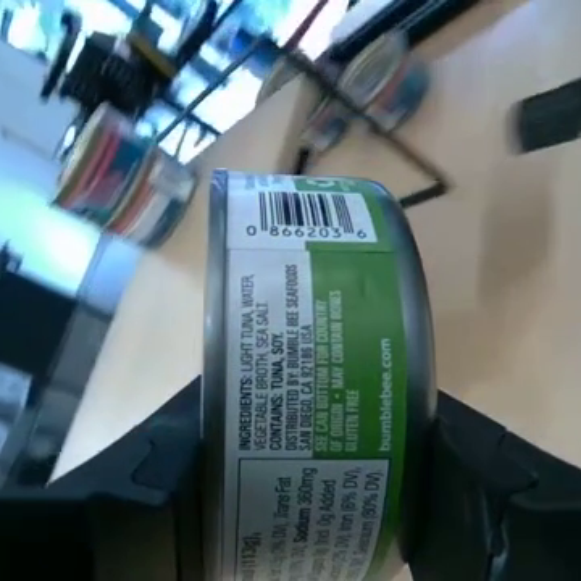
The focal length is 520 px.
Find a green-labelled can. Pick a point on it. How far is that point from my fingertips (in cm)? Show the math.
Where the fingertips would meet: at (308, 386), depth ≈ 11.0 cm
Green-labelled can: at (321, 372), depth ≈ 7.7 cm
Ahead = object depth - fingertip depth = 7.7 - 11.0 = -3.3 cm
Right of the fingertips ≈ -0.1 cm
Down from the fingertips ≈ -0.8 cm
Total distance = √(ahead² + right² + down²) = √((-3.3)² + (-0.1)² + (-0.8)²) = 3.4 cm
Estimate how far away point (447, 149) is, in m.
0.42
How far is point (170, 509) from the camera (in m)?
0.05
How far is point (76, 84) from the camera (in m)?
2.29
